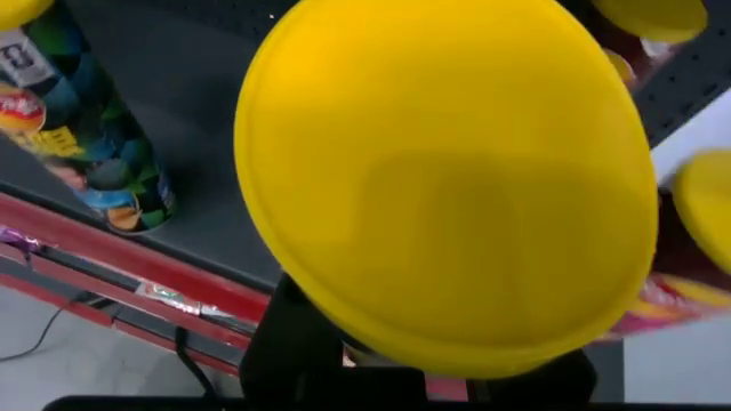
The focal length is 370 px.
Operator: distance from camera to the spot at (115, 346) in cm? Answer in JSON.
Robot: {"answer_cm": 113.3}
Operator: What depth does the camera see the spot at (61, 34) at in cm? Answer in JSON.
Robot: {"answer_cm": 18.2}
Operator: Depth-wise, how much farther is the spot at (176, 365) than the spot at (208, 162) in cm? Answer in JSON.
Robot: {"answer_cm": 74.3}
Operator: Depth to the spot at (192, 369), please. Measure in cm. Answer in JSON.
Robot: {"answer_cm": 106.7}
